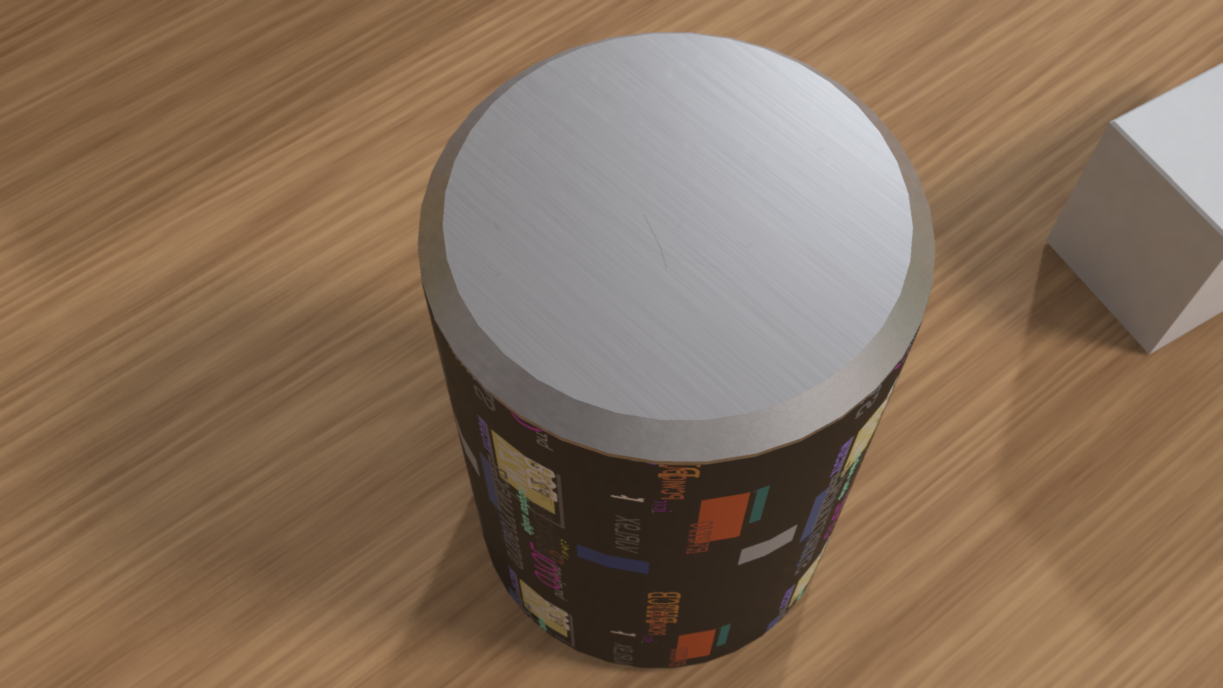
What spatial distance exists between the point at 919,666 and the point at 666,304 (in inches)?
4.91

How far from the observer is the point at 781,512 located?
189 millimetres

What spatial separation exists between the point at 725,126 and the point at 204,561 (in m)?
0.15

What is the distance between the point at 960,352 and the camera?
0.963ft

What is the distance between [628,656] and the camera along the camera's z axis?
0.25 meters

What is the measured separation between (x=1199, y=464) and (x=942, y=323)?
0.06m

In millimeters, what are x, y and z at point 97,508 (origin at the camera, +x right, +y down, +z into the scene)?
(-111, 36, 275)

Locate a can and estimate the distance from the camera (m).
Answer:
(669,331), 0.169 m

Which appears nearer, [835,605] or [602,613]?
[602,613]

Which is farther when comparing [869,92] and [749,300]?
[869,92]

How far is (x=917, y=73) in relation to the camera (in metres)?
0.33

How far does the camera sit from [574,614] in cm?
23.3

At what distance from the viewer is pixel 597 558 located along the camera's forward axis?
202 millimetres

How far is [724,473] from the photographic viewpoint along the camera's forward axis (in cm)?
16.9

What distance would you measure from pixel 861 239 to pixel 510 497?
0.07 m

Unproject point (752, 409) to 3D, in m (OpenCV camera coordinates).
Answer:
(0.018, 0.008, 0.164)

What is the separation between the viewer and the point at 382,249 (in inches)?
12.10

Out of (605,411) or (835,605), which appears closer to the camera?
(605,411)
